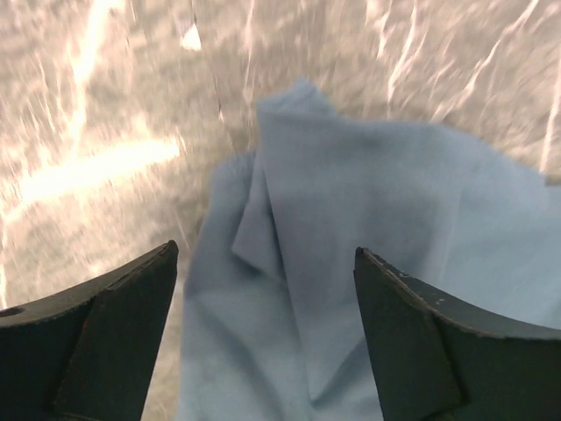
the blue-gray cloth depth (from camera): 18 centimeters.
